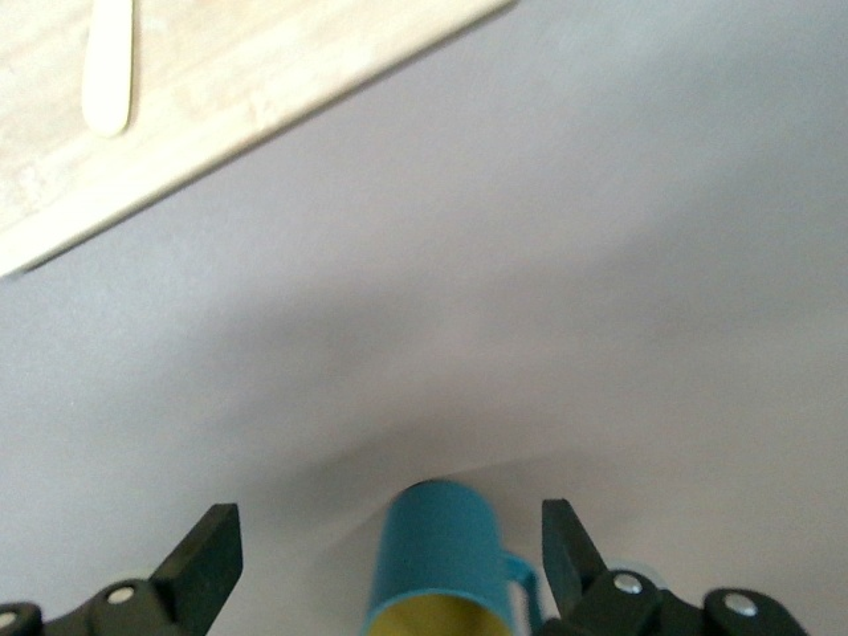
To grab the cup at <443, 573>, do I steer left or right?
right

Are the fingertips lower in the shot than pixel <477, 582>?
no

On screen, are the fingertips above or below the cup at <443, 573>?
above

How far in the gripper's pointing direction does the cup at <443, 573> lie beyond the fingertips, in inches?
2.4

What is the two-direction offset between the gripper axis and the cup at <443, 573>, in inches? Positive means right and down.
0.7, 2.5

